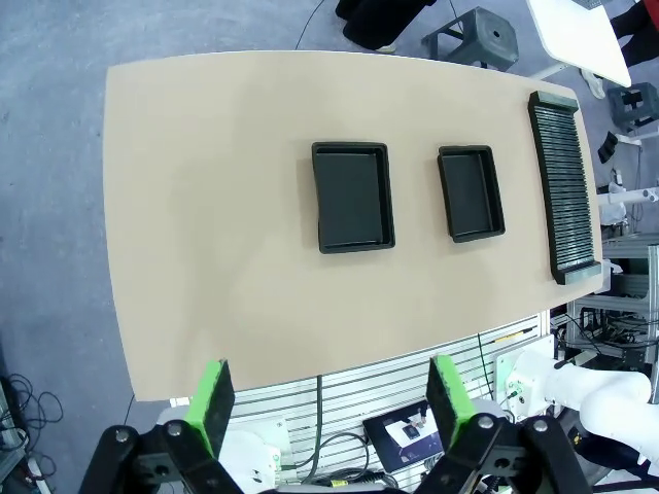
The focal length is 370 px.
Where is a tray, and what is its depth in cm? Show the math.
Position in the image: (351, 170)
Edges: (318, 198), (389, 193)
Span in pixels = sqrt((389 - 318)^2 + (198 - 193)^2) = 71 px
Real span: about 12.8 cm
Distance = focal length * real span / span in pixels = 370 * 12.8 / 71 = 66.7 cm
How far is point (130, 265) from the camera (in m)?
0.549
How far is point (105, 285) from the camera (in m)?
1.291
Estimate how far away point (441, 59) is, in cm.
171.8
